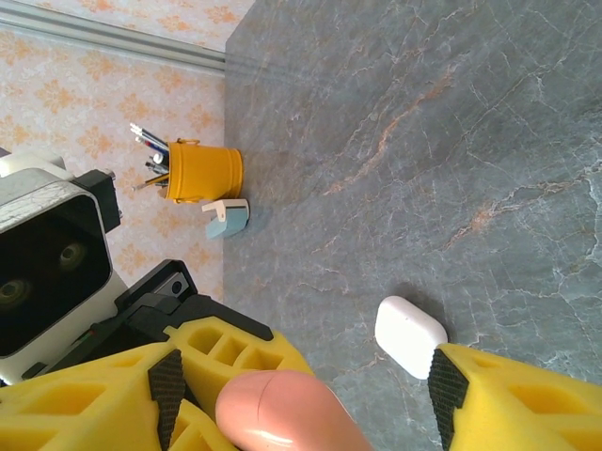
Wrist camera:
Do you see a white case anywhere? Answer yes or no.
Yes.

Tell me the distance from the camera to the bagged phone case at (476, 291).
I don't see a bagged phone case.

